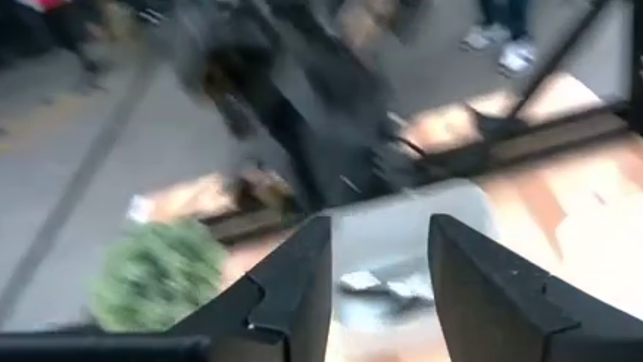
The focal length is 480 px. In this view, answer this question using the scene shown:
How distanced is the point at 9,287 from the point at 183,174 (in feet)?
3.208

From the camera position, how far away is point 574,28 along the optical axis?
50.6cm

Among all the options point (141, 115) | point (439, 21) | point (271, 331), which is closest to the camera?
point (271, 331)

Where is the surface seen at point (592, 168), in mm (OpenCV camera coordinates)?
(339, -16, 578)

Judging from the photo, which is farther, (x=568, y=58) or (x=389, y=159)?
(x=389, y=159)

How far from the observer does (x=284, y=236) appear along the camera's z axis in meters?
0.670

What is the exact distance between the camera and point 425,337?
0.471 metres

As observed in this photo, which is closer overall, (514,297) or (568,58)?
(514,297)

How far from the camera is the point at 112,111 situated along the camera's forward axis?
12.659ft

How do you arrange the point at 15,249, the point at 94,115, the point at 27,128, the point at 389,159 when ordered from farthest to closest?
1. the point at 27,128
2. the point at 94,115
3. the point at 15,249
4. the point at 389,159

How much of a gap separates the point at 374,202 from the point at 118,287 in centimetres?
31.0

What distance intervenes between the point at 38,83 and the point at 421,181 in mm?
5593

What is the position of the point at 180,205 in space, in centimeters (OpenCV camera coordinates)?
(-23.5, 4.0, 81.0)

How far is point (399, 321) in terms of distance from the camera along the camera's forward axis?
0.450m

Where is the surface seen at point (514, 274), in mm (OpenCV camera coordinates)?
(30, 15, 74)

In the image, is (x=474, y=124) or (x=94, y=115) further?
(x=94, y=115)

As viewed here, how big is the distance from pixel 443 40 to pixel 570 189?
2662mm

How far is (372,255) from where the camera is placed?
0.571 metres

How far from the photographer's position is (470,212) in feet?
1.709

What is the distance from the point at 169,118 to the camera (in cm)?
338.3

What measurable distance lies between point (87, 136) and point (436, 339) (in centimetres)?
366.6

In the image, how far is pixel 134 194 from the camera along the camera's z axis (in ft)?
8.883

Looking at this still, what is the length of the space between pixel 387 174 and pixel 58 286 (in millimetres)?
2157
